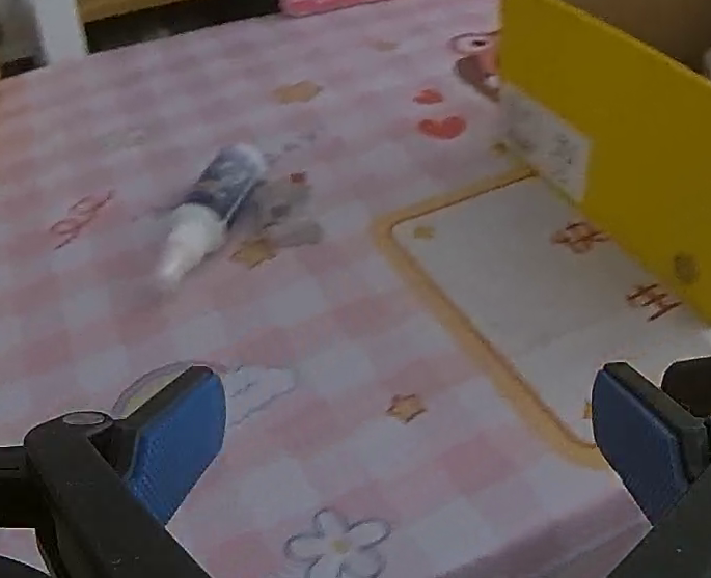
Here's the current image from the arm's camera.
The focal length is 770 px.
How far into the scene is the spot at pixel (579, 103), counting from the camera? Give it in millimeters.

406

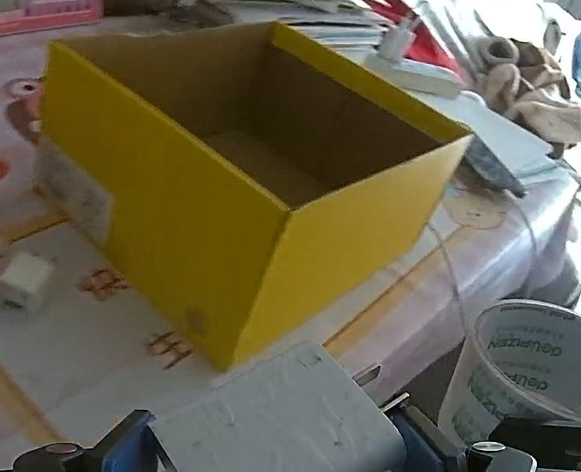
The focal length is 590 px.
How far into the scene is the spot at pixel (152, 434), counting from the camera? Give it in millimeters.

123

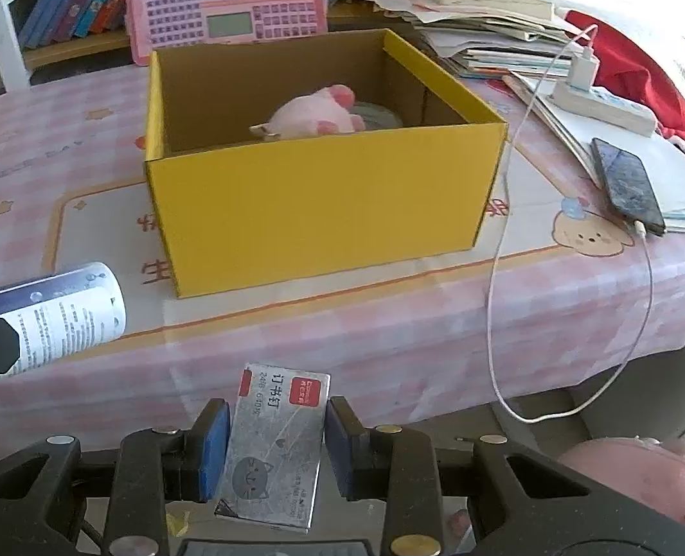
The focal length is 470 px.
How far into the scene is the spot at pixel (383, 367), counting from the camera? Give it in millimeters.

351

